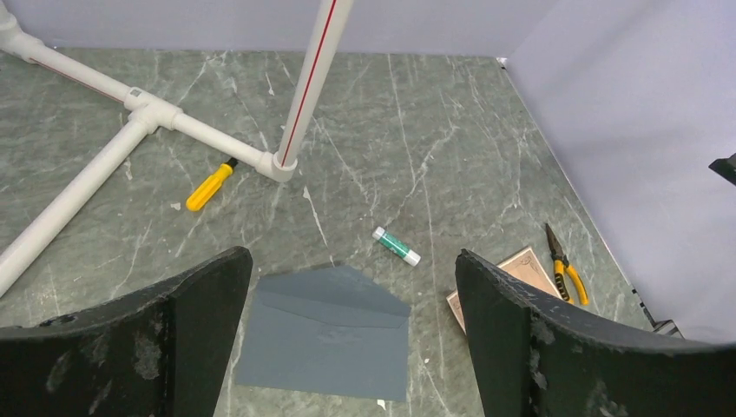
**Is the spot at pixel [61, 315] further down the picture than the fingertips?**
Yes.

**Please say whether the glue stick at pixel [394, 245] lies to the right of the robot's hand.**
Yes

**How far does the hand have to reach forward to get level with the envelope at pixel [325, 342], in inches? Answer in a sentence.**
Along where the gripper points, the separation between its tips and the envelope at pixel [325, 342] is 3.7 in.

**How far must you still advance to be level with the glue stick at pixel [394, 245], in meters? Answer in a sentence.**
To be level with the glue stick at pixel [394, 245], the gripper must still advance 0.239 m.

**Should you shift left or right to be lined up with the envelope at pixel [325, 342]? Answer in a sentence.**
Aligning the TCP with the envelope at pixel [325, 342] requires a shift to the left.

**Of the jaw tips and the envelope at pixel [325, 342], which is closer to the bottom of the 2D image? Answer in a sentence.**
The envelope at pixel [325, 342] is closer to the bottom edge than the jaw tips.

